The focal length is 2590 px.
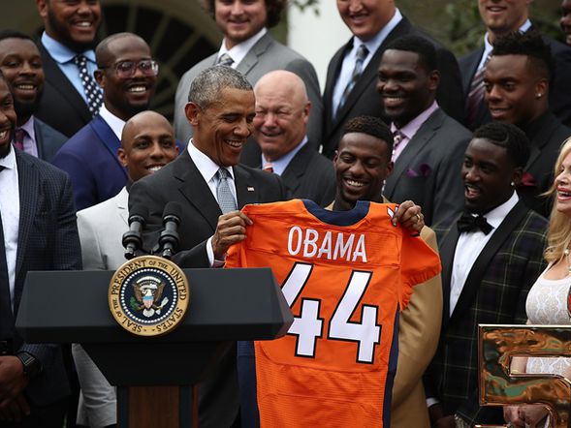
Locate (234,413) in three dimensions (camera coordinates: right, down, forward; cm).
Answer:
(-23, 88, 1145)

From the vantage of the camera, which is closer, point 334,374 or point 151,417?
point 151,417

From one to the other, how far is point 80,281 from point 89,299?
75mm

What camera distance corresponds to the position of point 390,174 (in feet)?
47.7

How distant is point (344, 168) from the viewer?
43.8 feet

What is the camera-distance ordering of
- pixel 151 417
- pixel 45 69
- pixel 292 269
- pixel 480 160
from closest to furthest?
1. pixel 151 417
2. pixel 292 269
3. pixel 480 160
4. pixel 45 69

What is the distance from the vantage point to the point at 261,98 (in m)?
15.2

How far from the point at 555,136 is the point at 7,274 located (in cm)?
377

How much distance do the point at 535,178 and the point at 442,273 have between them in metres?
0.99

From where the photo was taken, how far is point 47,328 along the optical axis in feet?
29.2

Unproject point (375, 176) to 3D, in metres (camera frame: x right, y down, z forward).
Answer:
(0.46, -0.19, 13.31)

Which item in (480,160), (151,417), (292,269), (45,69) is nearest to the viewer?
(151,417)

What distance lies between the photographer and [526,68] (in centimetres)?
1516

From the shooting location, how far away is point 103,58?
15.5m

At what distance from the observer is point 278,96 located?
1516 centimetres

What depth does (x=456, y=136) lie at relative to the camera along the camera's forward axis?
48.3ft

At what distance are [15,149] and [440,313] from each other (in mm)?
2286

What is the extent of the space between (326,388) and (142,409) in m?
2.47

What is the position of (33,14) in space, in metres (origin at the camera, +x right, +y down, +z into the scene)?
(-2.75, -2.18, 28.23)

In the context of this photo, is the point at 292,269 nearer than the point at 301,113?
Yes

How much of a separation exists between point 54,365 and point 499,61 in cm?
397

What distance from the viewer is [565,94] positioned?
15958 millimetres
